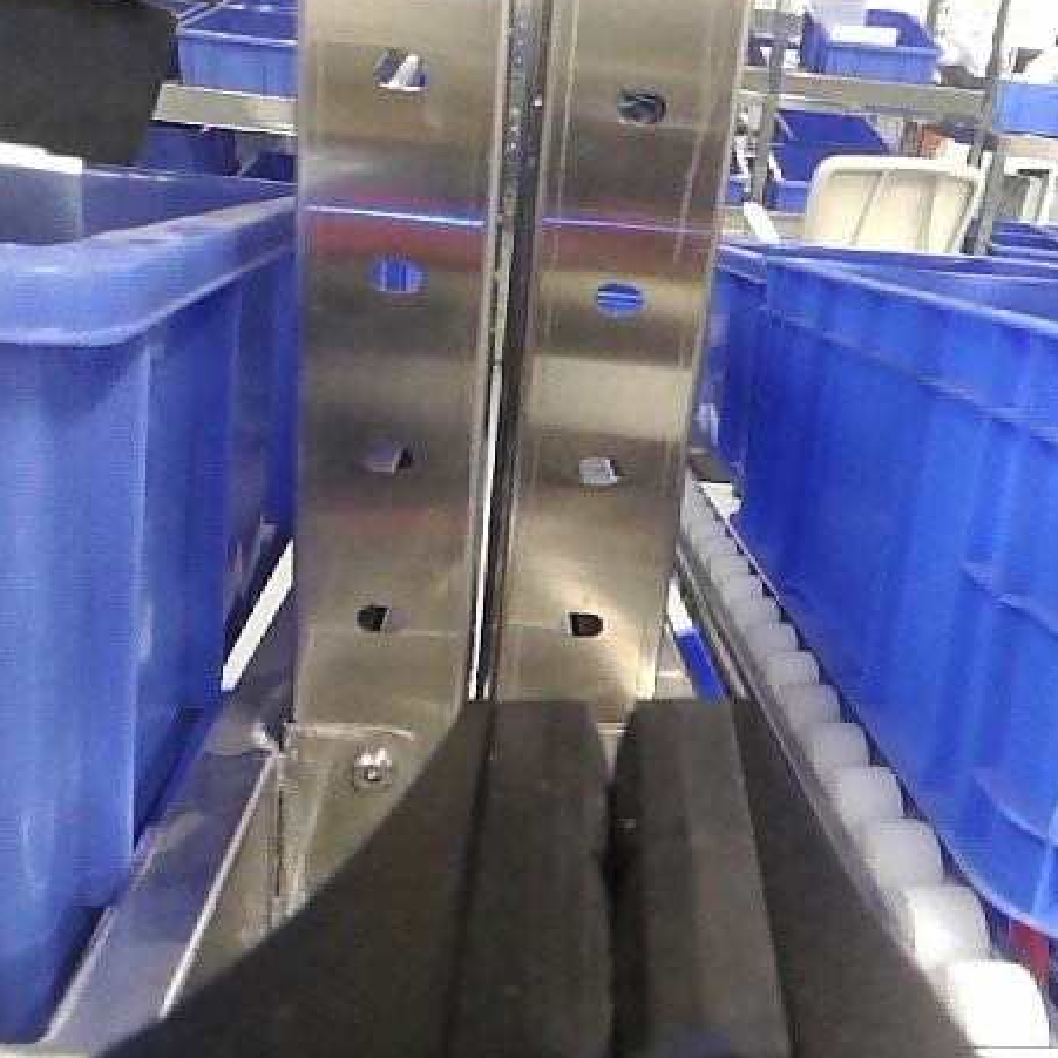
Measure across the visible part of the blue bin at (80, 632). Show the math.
Physical size ≈ 16.9 cm
Opposite edges: (80, 177), (80, 948)
Size in the image = 948 − 177 = 771 px
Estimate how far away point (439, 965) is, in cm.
7.2
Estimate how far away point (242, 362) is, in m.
0.354
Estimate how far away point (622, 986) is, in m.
0.073
